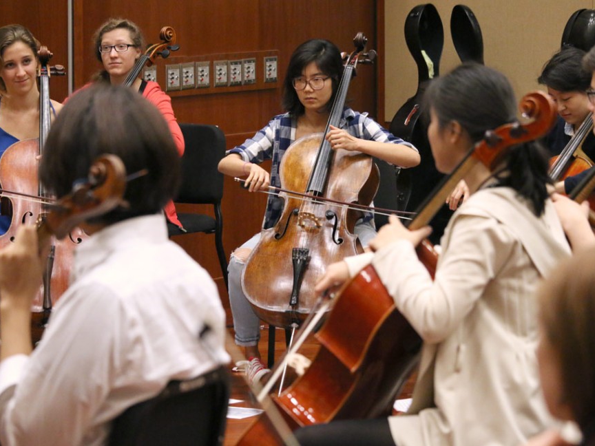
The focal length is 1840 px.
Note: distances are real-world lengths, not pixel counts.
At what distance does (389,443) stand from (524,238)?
1.41 ft

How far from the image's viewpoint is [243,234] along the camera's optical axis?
29.9 ft

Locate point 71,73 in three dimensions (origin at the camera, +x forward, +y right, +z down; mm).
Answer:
(7616, -935, -621)

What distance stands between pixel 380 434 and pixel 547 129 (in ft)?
1.99

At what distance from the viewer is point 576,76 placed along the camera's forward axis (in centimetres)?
560

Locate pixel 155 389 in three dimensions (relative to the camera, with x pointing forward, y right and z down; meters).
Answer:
(2.39, -0.18, 0.22)

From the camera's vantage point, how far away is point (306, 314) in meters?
5.50

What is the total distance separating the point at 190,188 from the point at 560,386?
5.35 meters

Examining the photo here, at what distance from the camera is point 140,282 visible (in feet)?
7.67

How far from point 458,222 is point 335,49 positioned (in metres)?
3.17

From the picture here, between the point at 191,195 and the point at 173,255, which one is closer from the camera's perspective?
the point at 173,255

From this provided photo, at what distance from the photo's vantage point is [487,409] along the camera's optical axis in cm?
306

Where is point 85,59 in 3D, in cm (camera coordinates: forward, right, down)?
(769, -89, -68)

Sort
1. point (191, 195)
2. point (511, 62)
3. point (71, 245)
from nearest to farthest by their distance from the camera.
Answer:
1. point (71, 245)
2. point (191, 195)
3. point (511, 62)

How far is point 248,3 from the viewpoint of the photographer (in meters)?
8.90

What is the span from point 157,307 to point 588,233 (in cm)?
141

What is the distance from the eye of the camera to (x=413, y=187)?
27.4 feet

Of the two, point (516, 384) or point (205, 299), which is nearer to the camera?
point (205, 299)

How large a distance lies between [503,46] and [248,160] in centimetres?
347

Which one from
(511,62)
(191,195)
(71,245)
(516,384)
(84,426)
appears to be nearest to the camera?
(84,426)

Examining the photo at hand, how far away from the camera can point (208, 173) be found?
23.6 ft

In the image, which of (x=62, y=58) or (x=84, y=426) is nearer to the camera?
(x=84, y=426)

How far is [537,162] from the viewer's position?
3290 mm
